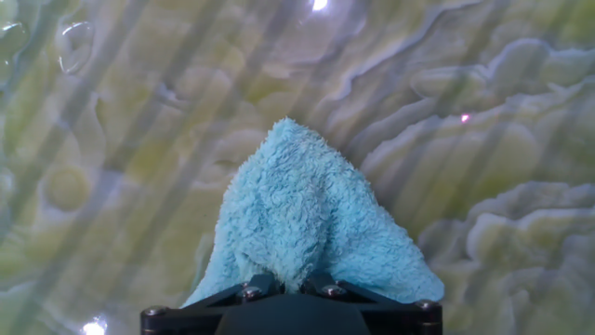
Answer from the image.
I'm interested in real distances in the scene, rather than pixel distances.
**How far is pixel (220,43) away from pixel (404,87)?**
Straight-line distance, pixel (220,43) to pixel (404,87): 4.8 in.

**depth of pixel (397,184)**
The camera sees pixel (397,184) at a depth of 10.7 in.

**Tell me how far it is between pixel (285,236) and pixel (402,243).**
As the crow flies, pixel (285,236) to pixel (402,243) is 2.1 in.

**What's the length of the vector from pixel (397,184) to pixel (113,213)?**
In the real scene, pixel (397,184) and pixel (113,213) are separated by 7.0 in, point to point.

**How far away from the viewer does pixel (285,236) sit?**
Pixel (285,236) sits 6.8 in from the camera.

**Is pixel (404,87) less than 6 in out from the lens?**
nope

